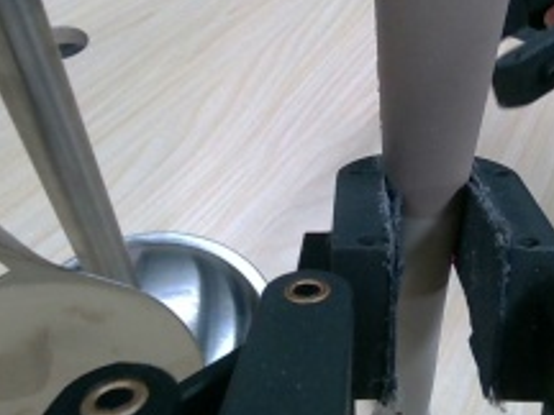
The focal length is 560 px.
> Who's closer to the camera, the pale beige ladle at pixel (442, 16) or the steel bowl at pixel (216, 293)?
the pale beige ladle
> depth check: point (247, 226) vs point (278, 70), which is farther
point (278, 70)
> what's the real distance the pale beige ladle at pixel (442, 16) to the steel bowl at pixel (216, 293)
about 0.288 m
